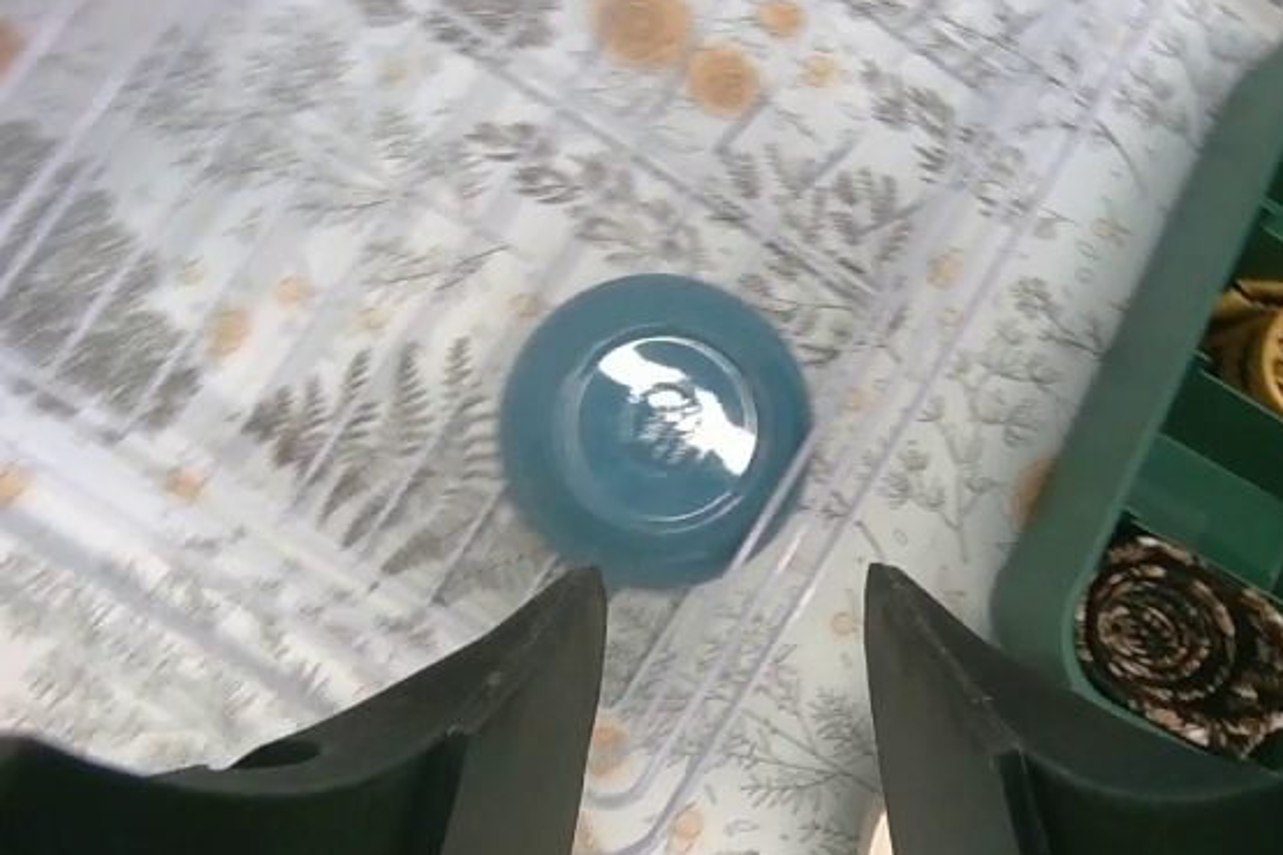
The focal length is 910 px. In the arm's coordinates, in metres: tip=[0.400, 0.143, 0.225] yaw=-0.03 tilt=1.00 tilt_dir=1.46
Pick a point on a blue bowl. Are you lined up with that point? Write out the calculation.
Blue bowl: pixel (654, 425)
Where the gripper would land, going straight down: (677, 584)
Gap right in the image ~ -0.009 m
Gap up in the image ~ 0.052 m
Image right, in the arm's axes = (cos(yaw), sin(yaw)) = (cos(-0.03), sin(-0.03)) = (1.000, -0.030)
Image up, in the arm's axes = (-sin(yaw), cos(yaw)) = (0.030, 1.000)
Move = gap right * image right + gap up * image up = -0.009 * (1.000, -0.030) + 0.052 * (0.030, 1.000) = (-0.007, 0.052) m
New position = tip + move = (0.400, 0.143) + (-0.007, 0.052) = (0.393, 0.195) m
Length of the move = sqrt((-0.007)**2 + 0.052**2) = 0.052 m
Lined up (within 0.02 m)? 0.052 >= 0.02, so no
